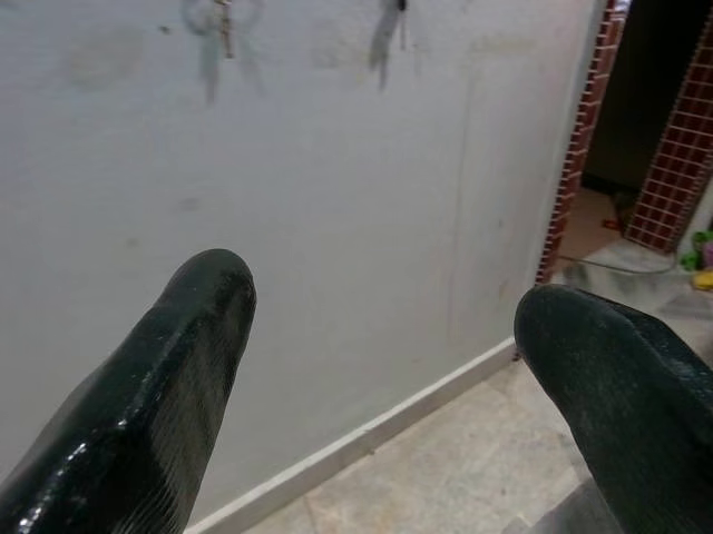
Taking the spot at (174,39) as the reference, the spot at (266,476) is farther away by 0.409 m.
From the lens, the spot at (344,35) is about 0.561 m away.
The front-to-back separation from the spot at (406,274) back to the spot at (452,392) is 0.285 m.
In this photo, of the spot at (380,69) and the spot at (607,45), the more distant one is the spot at (607,45).
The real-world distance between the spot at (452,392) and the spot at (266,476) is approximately 0.490 m.
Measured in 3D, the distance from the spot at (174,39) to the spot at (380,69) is 0.269 m.
